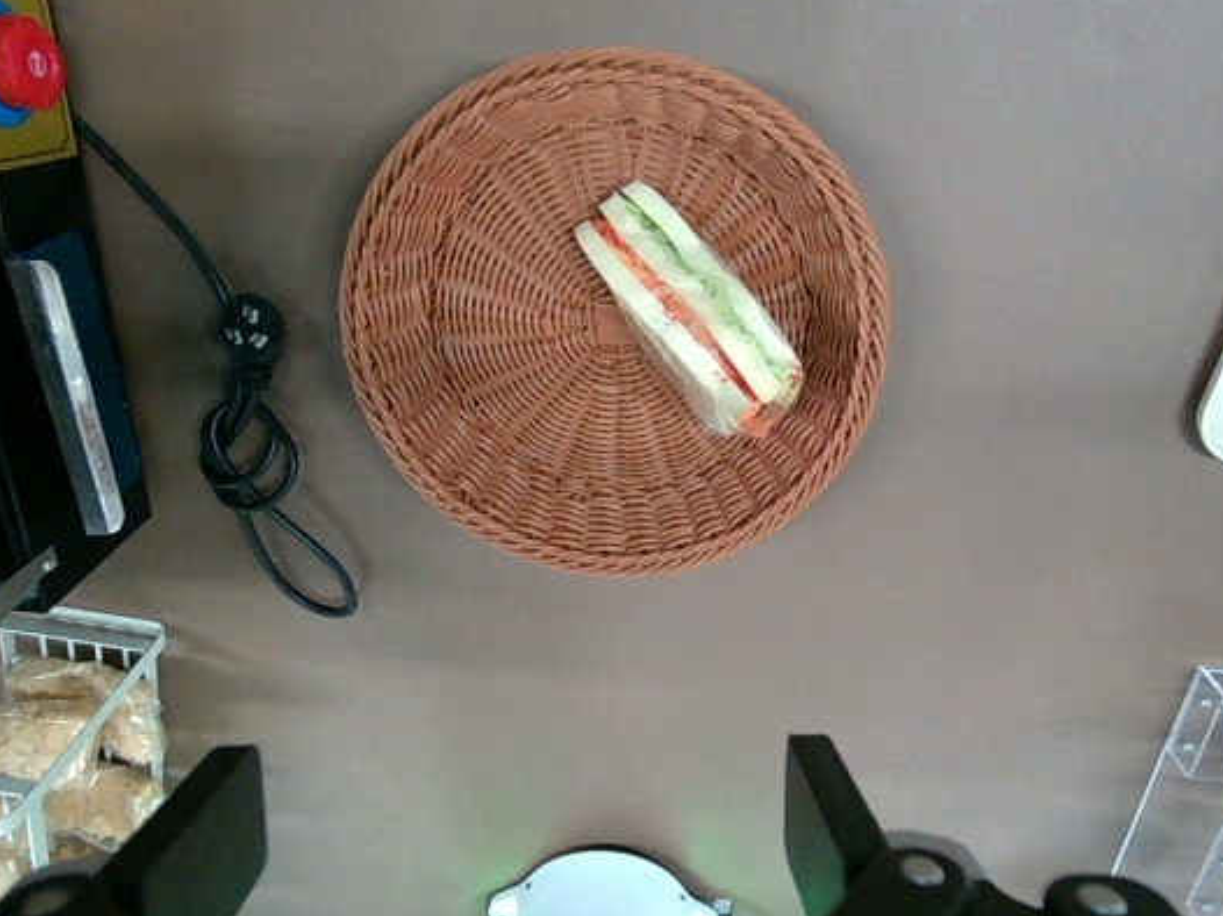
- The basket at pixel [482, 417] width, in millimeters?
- That'd be about 289 mm.
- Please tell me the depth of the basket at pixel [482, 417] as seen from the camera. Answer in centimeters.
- It's about 54.8 cm away.
